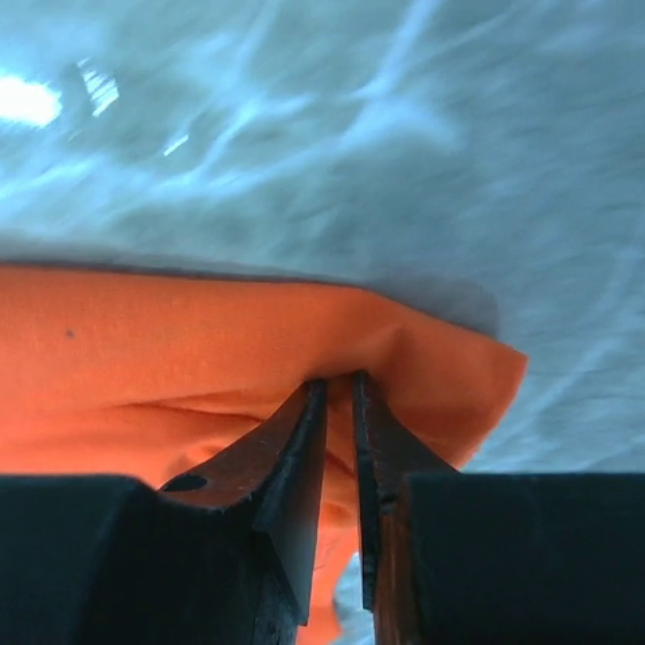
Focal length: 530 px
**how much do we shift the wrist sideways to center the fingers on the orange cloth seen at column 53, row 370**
6.6 centimetres left

